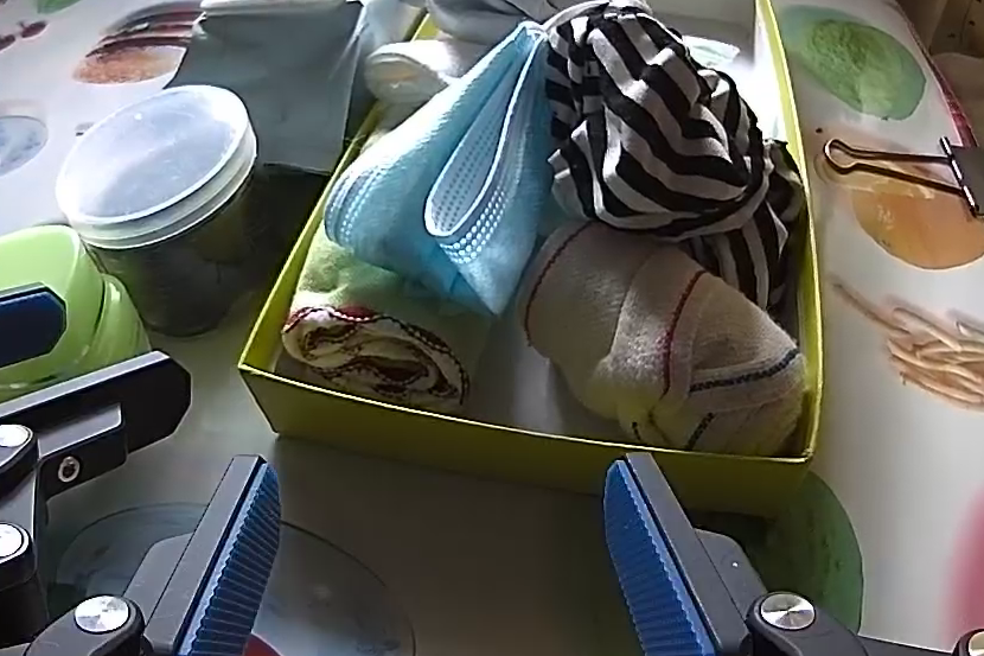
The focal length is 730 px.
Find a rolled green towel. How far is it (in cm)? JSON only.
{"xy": [369, 336], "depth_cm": 19.7}
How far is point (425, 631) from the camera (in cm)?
17.0
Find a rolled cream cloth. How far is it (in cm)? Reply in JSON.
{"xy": [664, 343], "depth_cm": 16.4}
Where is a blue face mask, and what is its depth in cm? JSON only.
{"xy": [452, 186], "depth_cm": 18.9}
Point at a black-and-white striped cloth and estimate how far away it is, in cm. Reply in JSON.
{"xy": [653, 129], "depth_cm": 16.5}
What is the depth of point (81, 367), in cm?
18.8
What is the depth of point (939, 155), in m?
0.266
